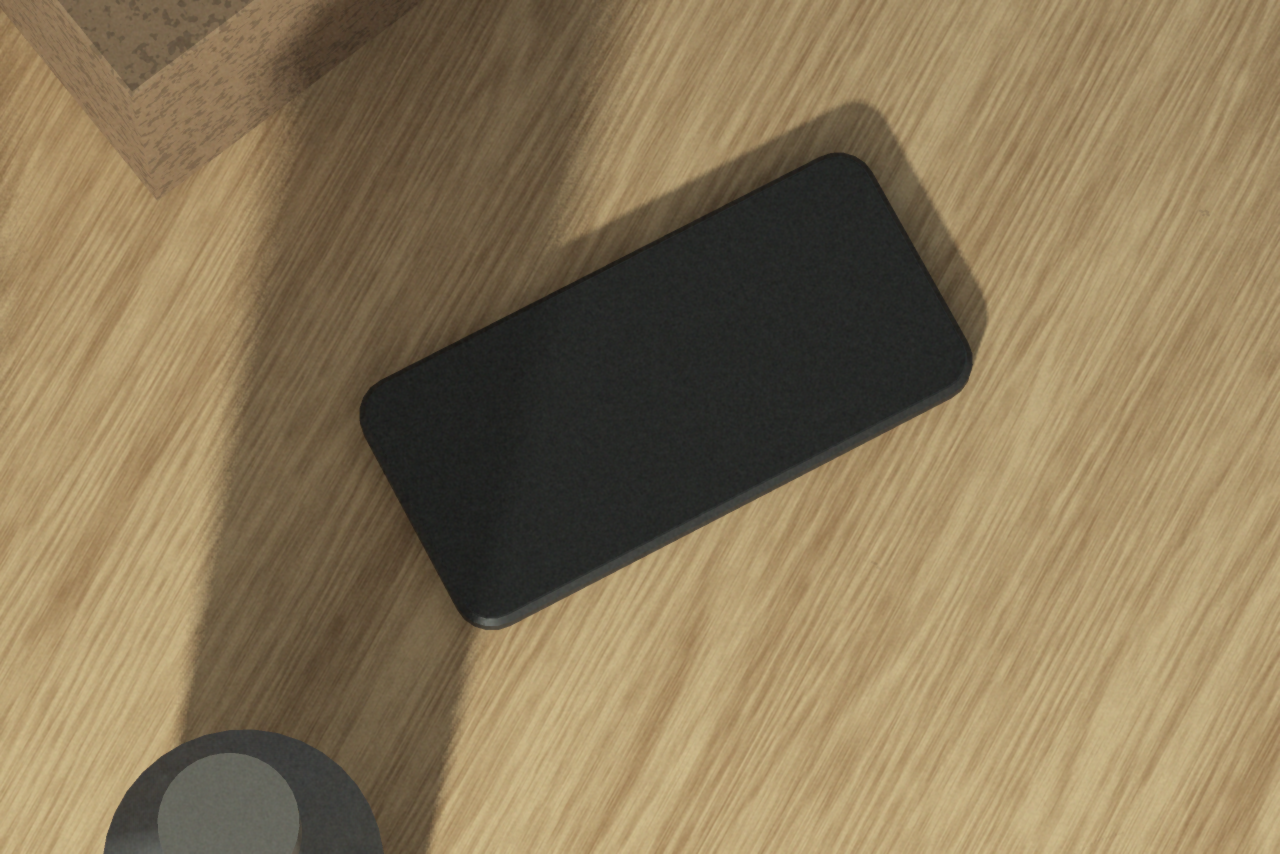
(1) I want to know how far the phone at (665, 390) is from the camera. I need it in cm.
Solution: 144 centimetres
(2) I want to know how far point (450, 432) is from the camera. I need it in cm.
Solution: 144 centimetres
(3) I want to know how far point (645, 472) is from the camera. I need it in cm.
Solution: 144 centimetres
(4) I want to know how far point (110, 257) is from the camera. I need it in cm.
Solution: 146 centimetres
